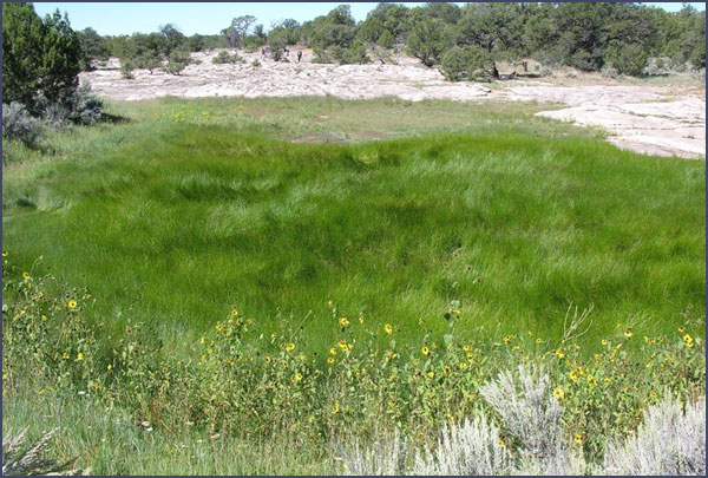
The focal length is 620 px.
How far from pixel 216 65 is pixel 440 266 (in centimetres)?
3756

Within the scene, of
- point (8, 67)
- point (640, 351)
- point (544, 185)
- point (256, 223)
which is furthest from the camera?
point (8, 67)

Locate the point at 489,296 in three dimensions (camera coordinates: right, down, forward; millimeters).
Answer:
(991, 424, 4520)

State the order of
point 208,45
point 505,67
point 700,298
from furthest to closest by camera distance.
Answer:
point 208,45 > point 505,67 > point 700,298

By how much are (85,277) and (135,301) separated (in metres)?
0.59

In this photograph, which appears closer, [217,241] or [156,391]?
[156,391]

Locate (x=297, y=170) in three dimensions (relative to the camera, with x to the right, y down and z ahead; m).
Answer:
(-0.68, -0.83, 7.52)

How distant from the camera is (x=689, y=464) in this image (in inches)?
89.6

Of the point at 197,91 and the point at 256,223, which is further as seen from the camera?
the point at 197,91

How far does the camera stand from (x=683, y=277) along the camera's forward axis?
15.7ft

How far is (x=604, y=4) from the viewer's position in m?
44.6

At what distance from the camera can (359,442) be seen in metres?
2.70

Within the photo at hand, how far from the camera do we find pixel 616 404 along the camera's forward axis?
284 centimetres

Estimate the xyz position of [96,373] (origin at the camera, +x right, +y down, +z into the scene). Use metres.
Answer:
(-1.38, 0.72, 3.31)

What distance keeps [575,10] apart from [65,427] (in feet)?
157

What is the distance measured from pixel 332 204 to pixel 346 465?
13.4 ft

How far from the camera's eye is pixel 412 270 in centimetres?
494

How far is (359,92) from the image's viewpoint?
2533 centimetres

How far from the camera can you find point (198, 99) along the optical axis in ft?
72.2

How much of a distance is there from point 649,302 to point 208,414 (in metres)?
3.29

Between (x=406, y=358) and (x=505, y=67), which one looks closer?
(x=406, y=358)

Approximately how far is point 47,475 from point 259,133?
963 cm

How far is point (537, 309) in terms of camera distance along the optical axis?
4418 mm
